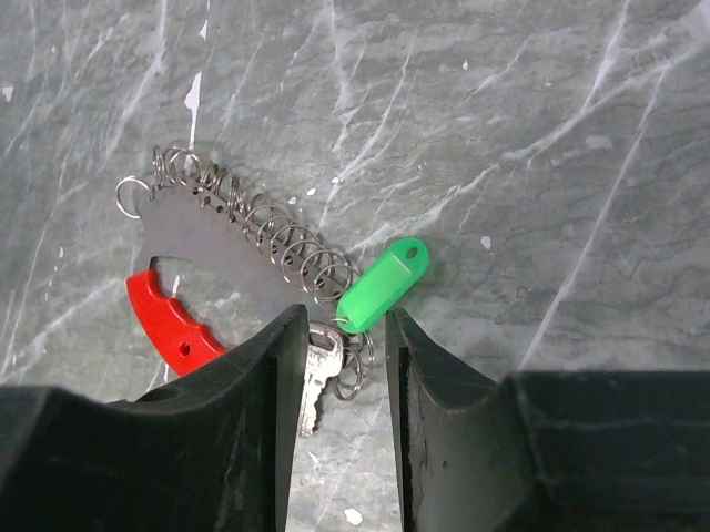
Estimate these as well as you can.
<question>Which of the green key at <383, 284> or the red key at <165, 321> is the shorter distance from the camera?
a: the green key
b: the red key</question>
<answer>a</answer>
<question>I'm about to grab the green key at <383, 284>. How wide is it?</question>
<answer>0.7 inches</answer>
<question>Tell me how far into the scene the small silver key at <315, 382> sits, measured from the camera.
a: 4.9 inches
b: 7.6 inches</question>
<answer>b</answer>
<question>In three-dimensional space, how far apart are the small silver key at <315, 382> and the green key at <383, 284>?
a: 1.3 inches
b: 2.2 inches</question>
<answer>b</answer>
